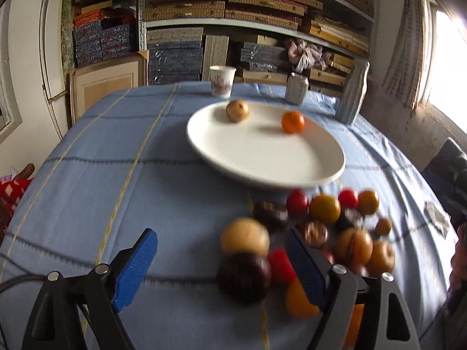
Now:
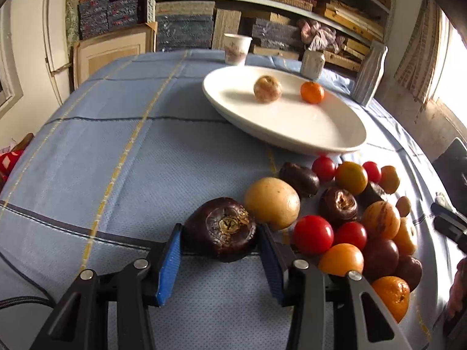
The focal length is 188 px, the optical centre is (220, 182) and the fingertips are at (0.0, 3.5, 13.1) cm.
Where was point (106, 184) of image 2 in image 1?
[105, 225]
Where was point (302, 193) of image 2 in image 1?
[273, 229]
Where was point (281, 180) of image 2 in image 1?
[254, 220]
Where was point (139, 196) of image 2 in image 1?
[133, 236]
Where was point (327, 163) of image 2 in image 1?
[300, 198]
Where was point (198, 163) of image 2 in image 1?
[184, 206]
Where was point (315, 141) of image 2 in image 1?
[288, 177]
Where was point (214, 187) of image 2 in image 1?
[197, 227]
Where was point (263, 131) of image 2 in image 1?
[237, 174]
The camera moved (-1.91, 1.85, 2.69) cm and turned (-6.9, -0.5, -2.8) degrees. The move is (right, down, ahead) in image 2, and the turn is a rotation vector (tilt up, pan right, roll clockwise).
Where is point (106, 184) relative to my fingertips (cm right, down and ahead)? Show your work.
Match in image 1: (105, 225)
Lens distortion: too large to triangulate
Estimated depth ≈ 15.6 cm
Right of the camera ≈ -10.9 cm
Down from the camera ≈ 0.2 cm
From the fingertips = (right, down, depth) − fingertips = (-10.9, 0.2, 15.6) − (0.0, 3.5, 13.1) = (-10.9, -3.3, 2.5) cm
Between the fingers? no
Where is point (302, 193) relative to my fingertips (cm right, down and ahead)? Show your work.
Match in image 1: (273, 229)
Lens distortion: too large to triangulate
Estimated depth ≈ 14.7 cm
Right of the camera ≈ 6.9 cm
Down from the camera ≈ 0.9 cm
From the fingertips = (right, down, depth) − fingertips = (6.9, 0.9, 14.7) − (0.0, 3.5, 13.1) = (6.9, -2.6, 1.6) cm
Between the fingers? no
